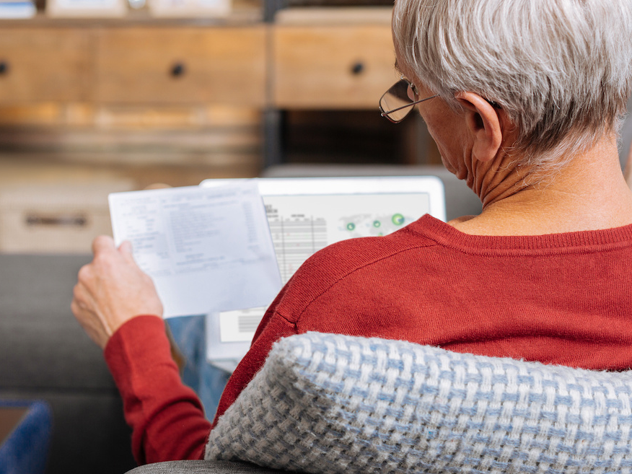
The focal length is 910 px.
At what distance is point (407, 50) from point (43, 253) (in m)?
1.63

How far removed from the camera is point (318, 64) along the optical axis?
8.34 ft

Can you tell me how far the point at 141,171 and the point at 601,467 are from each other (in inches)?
213

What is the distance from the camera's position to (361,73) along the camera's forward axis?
255 centimetres

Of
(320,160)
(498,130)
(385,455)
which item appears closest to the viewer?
(385,455)

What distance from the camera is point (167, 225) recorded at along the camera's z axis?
0.98 meters

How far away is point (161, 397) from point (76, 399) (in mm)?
904

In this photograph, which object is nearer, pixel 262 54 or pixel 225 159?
pixel 262 54

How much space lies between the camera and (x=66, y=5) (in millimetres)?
2702

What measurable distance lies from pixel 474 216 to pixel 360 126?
6.00 metres

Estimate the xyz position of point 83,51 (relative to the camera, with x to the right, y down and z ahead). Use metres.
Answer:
(-0.67, -0.53, 2.53)

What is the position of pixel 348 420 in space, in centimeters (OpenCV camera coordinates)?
(2, 11, 56)

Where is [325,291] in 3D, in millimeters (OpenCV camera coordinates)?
(7, 40, 663)

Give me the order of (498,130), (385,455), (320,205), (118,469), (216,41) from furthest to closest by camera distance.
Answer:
(216,41) → (118,469) → (320,205) → (498,130) → (385,455)

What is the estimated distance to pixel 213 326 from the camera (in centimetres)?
113

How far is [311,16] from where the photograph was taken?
253 centimetres

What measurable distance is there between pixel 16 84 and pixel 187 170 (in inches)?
132

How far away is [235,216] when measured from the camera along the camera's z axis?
1.01 meters

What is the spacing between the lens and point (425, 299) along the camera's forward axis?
656 millimetres

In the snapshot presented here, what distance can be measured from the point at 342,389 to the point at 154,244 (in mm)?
475

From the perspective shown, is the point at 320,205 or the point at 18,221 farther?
the point at 18,221

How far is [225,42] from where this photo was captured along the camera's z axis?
2.52 metres
